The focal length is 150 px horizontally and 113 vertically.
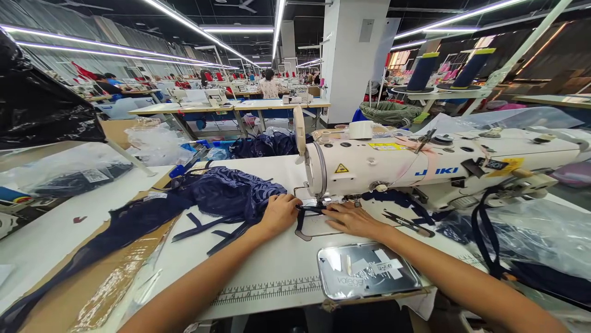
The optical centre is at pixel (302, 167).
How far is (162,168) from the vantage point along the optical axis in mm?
578

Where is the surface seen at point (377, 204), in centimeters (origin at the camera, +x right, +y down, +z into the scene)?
(20.4, 13.6, 40.1)

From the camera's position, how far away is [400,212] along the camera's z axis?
37.6 cm

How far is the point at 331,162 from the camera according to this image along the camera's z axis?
212mm

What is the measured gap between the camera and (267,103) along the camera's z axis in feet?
5.901

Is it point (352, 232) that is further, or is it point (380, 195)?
point (380, 195)

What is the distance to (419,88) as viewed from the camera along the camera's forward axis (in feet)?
1.451

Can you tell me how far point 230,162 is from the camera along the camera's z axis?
1.960 feet

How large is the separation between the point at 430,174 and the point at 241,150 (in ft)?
2.540

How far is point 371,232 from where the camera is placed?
11.47 inches

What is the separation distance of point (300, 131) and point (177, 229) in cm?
41.9

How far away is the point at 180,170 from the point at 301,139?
65.8 centimetres

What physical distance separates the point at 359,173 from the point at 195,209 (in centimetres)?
43.3

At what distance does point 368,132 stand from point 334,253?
317 millimetres

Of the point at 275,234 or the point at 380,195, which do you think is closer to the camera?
the point at 275,234

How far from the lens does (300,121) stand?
23.8 centimetres

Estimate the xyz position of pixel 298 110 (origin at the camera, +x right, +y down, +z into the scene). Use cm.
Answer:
(-0.8, -12.5, 24.5)

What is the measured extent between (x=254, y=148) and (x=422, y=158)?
2.223 ft

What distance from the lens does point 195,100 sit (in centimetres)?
170.8

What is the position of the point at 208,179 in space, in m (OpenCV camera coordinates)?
(-0.285, 0.052, 0.442)
